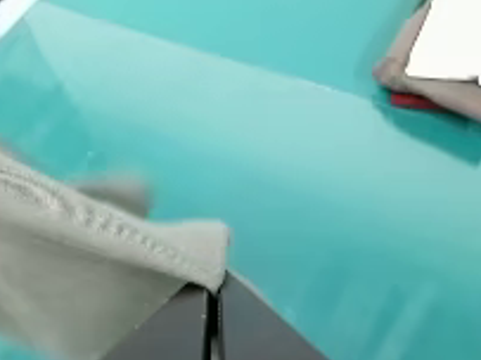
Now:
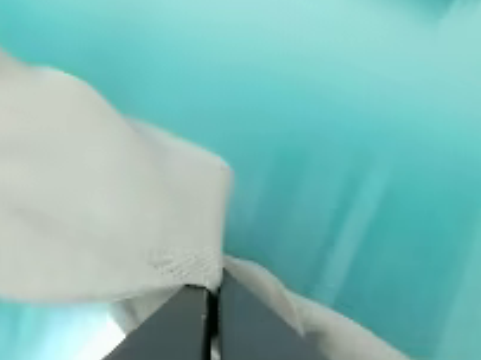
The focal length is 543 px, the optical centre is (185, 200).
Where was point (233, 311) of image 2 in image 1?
on the gripper
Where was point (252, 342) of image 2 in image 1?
on the gripper
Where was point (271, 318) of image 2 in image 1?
on the gripper
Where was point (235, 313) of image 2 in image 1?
on the gripper
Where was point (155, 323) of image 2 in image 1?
on the gripper
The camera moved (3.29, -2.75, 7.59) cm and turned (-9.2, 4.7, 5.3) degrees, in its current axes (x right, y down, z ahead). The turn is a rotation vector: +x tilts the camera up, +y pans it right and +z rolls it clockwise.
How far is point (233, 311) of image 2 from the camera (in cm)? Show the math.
Same point in image 1: it moves with the camera, so can't triangulate
Estimated depth ~ 13.6 cm
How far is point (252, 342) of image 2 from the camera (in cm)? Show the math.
Same point in image 1: it moves with the camera, so can't triangulate
Estimated depth ~ 11.7 cm
